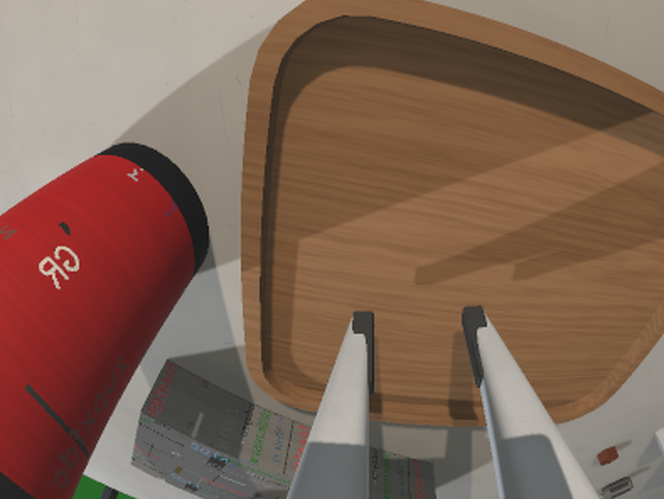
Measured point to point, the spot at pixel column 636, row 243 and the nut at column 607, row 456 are 248 millimetres apart.
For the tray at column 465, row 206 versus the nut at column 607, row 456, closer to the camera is the tray.
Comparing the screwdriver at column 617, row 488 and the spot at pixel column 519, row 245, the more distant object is the screwdriver at column 617, row 488.
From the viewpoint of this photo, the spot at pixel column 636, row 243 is 119 millimetres away.
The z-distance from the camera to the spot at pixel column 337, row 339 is 166 millimetres.
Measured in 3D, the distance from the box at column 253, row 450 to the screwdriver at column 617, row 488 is 429 millimetres.
